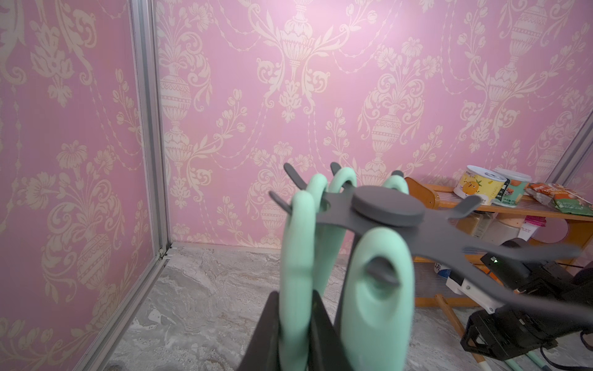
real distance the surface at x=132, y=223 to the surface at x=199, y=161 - 21 cm
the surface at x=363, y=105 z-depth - 55 cm
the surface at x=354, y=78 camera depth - 52 cm
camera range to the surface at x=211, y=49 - 48 cm
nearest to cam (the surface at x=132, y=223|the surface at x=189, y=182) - the surface at x=132, y=223
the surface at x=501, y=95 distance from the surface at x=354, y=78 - 41 cm
